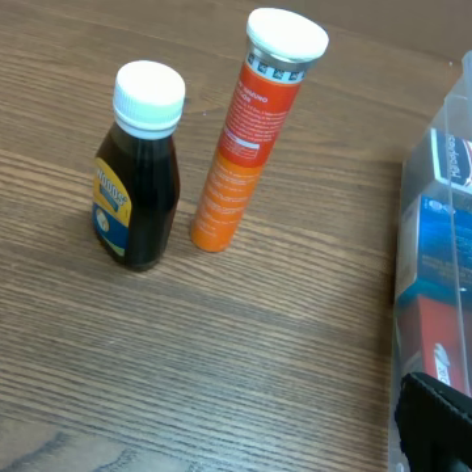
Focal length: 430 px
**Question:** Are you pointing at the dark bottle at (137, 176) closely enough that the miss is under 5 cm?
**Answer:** Yes

